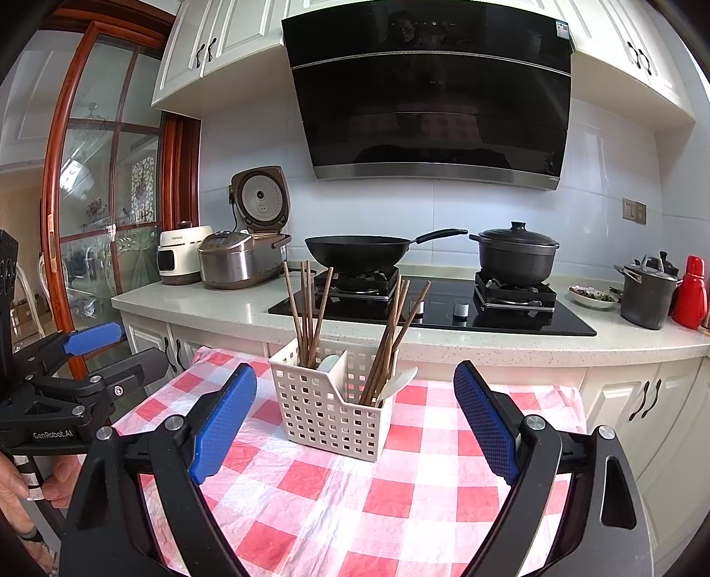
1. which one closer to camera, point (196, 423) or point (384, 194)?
point (196, 423)
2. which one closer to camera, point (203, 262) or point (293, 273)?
point (203, 262)
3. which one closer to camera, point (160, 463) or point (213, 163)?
point (160, 463)
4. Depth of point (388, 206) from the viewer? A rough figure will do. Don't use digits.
one thousand twenty-one millimetres
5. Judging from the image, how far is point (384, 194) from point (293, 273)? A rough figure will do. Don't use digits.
four hundred sixty-eight millimetres
